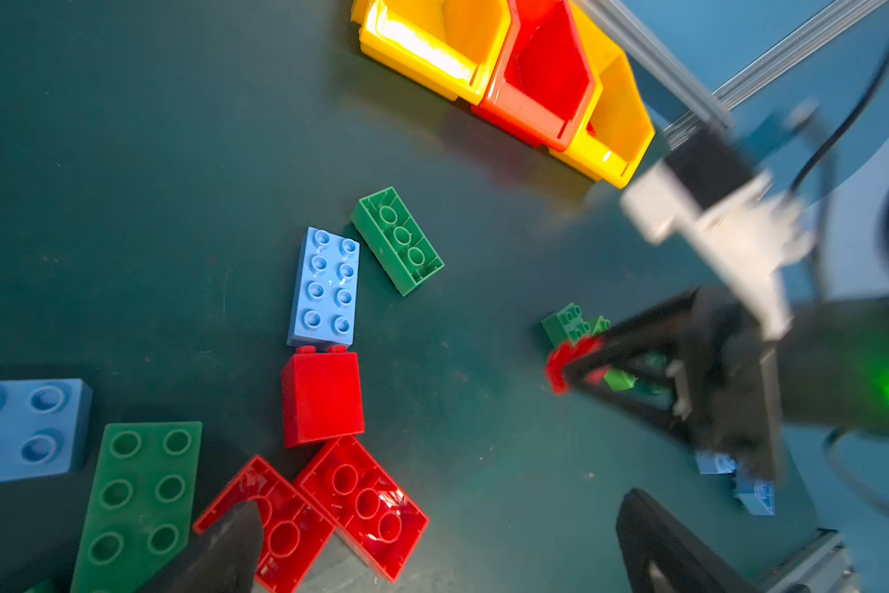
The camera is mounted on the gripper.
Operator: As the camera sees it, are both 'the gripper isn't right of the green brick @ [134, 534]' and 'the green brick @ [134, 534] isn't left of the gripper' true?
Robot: no
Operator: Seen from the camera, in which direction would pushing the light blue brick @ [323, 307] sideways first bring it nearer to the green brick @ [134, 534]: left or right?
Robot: left
